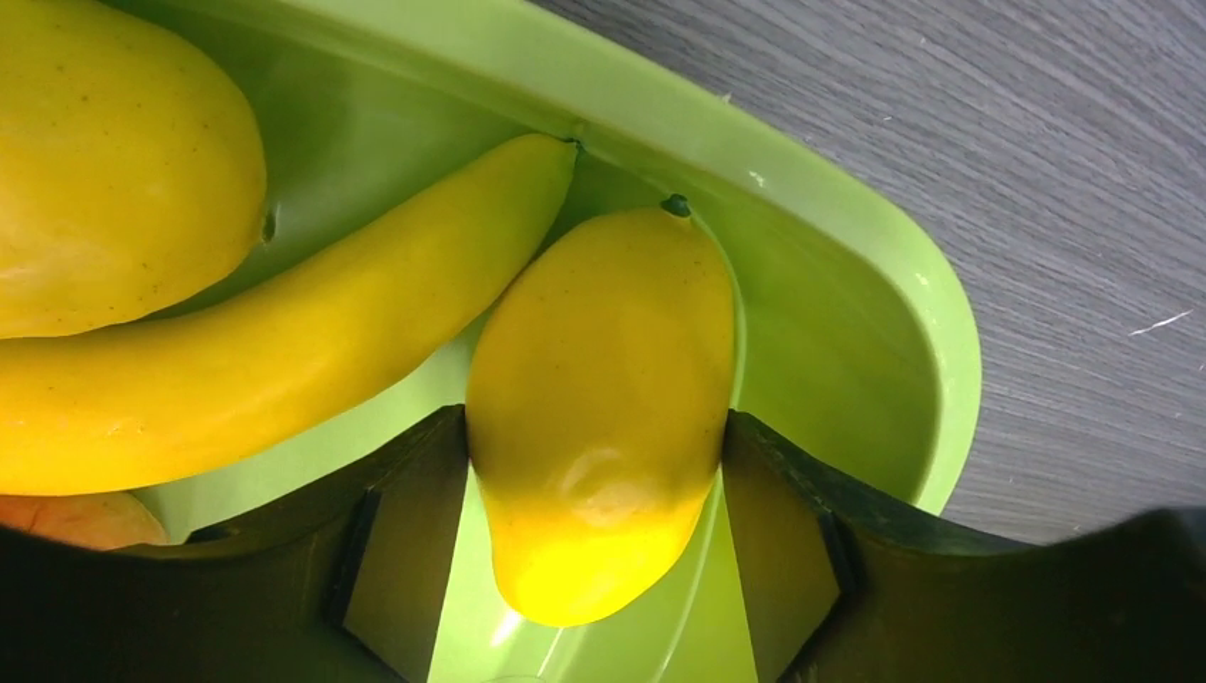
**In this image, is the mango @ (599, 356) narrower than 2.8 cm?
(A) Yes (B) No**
(B)

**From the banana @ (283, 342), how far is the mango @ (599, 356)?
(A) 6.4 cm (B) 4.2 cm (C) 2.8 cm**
(A)

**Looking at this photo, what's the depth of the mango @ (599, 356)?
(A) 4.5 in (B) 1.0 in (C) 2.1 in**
(A)

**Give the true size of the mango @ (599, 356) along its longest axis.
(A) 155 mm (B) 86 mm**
(B)

